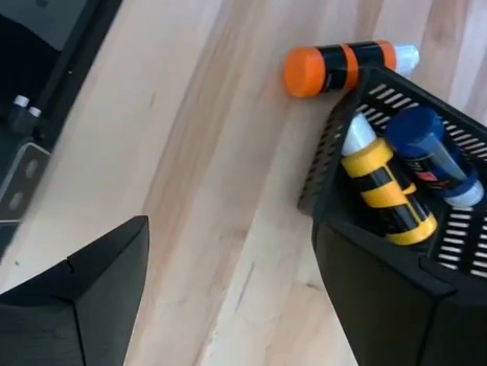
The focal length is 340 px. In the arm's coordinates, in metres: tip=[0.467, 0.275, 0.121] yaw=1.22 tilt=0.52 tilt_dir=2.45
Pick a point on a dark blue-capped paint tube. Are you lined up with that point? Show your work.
Dark blue-capped paint tube: pixel (421, 142)
Spot straight below the gripper: (189, 228)
Gap right in the image ≈ 0.147 m
Gap up in the image ≈ 0.055 m
Image right, in the arm's axes = (cos(yaw), sin(yaw)) = (cos(1.22), sin(1.22)) = (0.344, 0.939)
Image up, in the arm's axes = (-sin(yaw), cos(yaw)) = (-0.939, 0.344)
Move = gap right × image right + gap up × image up = 0.147 × (0.344, 0.939) + 0.055 × (-0.939, 0.344) = (-0.001, 0.157) m
Goal = tip + move = (0.467, 0.275) + (-0.001, 0.157) = (0.466, 0.432) m
Length of the move = √((-0.001)² + 0.157²) = 0.157 m
Lined up (within 0.02 m)? 0.157 ≥ 0.02, so no
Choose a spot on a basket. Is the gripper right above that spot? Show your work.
Basket: pixel (474, 241)
Spot straight below the gripper: (189, 228)
Gap right in the image ≈ 0.216 m
Gap up in the image ≈ -0.011 m
Image right, in the arm's axes = (cos(yaw), sin(yaw)) = (cos(1.22), sin(1.22)) = (0.344, 0.939)
Image up, in the arm's axes = (-sin(yaw), cos(yaw)) = (-0.939, 0.344)
Move = gap right × image right + gap up × image up = 0.216 × (0.344, 0.939) + (-0.011) × (-0.939, 0.344) = (0.085, 0.199) m
Goal = tip + move = (0.467, 0.275) + (0.085, 0.199) = (0.552, 0.474) m
Length of the move = √(0.085² + 0.199²) = 0.216 m
Lined up (within 0.02 m)? 0.216 ≥ 0.02, so no
